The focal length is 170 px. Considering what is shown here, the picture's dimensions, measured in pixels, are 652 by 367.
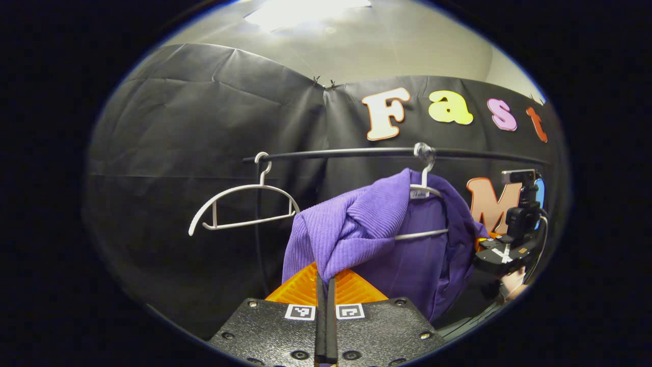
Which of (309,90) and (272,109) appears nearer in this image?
(272,109)

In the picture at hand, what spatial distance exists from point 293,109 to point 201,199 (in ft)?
1.936

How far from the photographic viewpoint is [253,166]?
51.3cm

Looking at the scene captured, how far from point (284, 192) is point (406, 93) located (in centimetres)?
77.3

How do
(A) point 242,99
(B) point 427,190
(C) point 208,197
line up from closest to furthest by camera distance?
(B) point 427,190 < (C) point 208,197 < (A) point 242,99

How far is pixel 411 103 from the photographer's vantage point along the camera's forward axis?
0.615 meters

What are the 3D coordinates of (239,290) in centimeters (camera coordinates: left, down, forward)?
(33.8, 46.0, 44.4)

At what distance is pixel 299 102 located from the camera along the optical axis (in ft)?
2.337

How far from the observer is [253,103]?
1.650ft

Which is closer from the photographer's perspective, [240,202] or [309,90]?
[240,202]

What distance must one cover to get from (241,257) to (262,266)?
7.65 inches

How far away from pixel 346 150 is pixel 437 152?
0.172 m

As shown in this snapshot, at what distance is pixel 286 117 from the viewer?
0.644 meters

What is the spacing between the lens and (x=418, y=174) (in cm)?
25.0

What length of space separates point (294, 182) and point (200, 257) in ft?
1.608

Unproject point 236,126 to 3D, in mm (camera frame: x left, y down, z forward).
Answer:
(303, -233, 452)

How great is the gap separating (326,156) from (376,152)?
0.097 meters

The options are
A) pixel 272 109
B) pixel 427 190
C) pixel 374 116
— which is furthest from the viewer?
pixel 374 116

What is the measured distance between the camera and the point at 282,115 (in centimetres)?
62.6

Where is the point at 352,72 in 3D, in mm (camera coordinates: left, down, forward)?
(-194, -976, 918)

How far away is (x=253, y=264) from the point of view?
20.15 inches

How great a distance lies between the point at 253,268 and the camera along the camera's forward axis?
1.676 ft

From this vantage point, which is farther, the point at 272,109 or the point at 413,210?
the point at 272,109
